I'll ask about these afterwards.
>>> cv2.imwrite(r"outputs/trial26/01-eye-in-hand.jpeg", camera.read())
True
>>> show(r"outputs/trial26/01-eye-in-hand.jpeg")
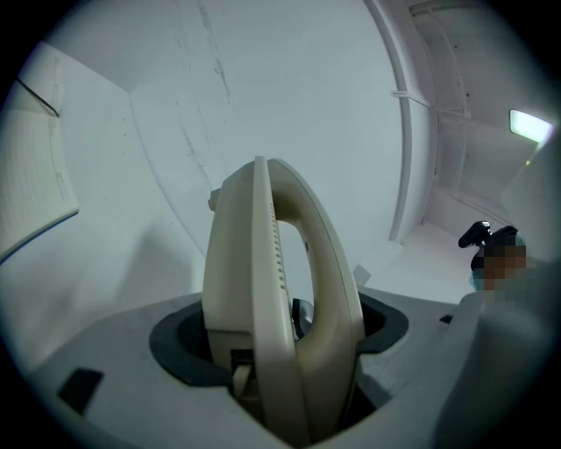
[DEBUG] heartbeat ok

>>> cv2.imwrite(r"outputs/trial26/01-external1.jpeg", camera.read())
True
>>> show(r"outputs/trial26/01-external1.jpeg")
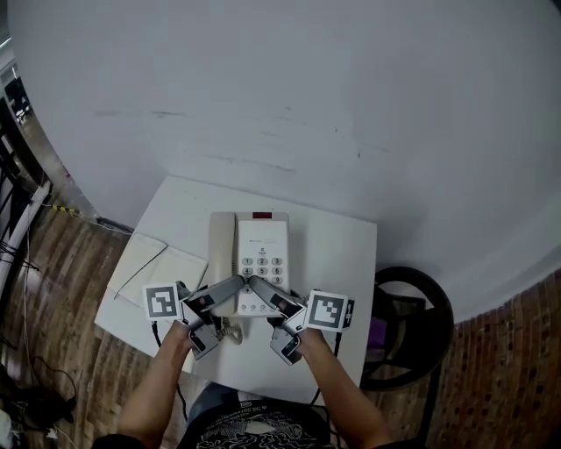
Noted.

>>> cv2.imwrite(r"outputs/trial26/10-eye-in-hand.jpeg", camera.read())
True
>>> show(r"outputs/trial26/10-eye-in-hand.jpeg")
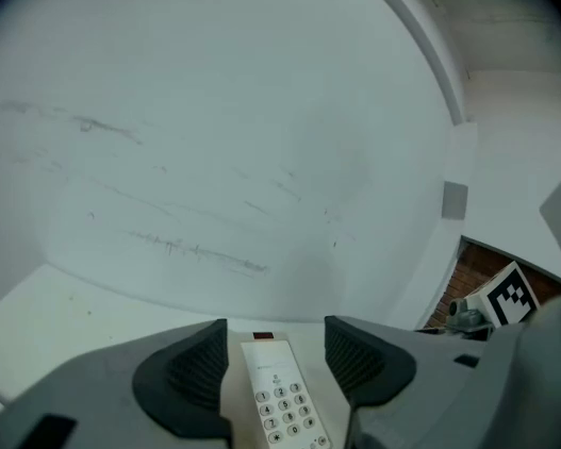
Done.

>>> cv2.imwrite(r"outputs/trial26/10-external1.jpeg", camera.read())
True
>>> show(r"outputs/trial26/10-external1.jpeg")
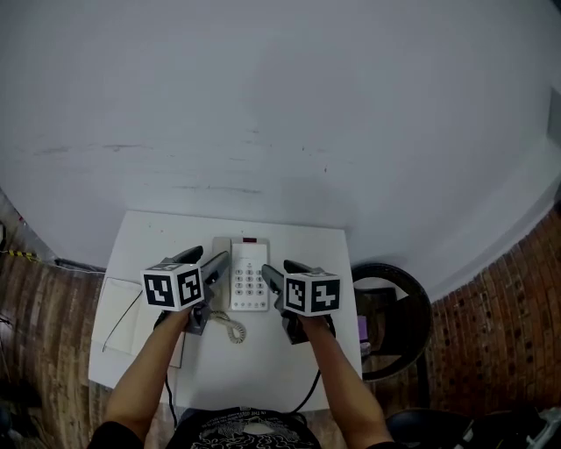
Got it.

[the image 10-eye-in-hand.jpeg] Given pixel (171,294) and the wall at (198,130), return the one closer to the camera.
the wall at (198,130)
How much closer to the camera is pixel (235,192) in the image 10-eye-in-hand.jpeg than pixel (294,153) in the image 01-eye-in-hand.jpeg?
5.9 inches
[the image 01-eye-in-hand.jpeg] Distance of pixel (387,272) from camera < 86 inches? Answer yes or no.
yes
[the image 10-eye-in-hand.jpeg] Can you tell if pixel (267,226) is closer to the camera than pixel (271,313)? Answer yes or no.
yes
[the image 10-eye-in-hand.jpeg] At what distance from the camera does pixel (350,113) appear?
13.5 inches
